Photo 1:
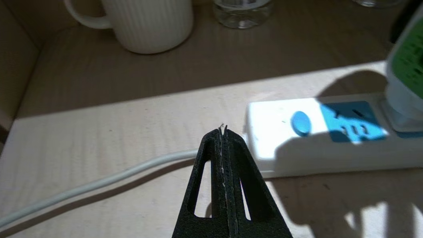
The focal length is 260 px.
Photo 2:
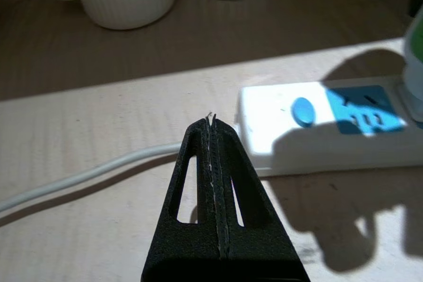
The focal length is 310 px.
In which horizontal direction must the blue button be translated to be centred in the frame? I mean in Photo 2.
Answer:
left
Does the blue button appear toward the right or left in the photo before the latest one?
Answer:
right
